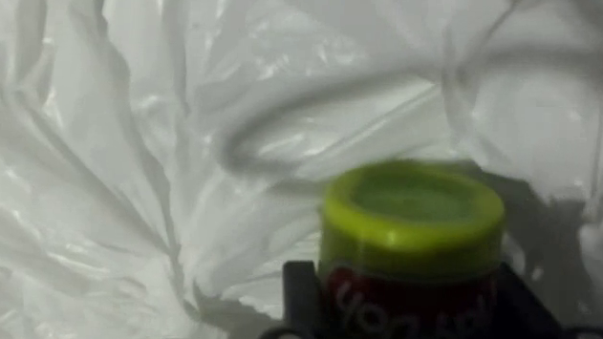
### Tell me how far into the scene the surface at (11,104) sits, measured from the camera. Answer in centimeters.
About 17.6 centimeters

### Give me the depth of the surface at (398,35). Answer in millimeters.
About 152 millimeters

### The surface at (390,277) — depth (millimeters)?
About 135 millimeters

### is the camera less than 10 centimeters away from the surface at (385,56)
No

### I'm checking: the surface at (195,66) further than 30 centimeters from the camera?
No

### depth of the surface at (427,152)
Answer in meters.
About 0.159 meters

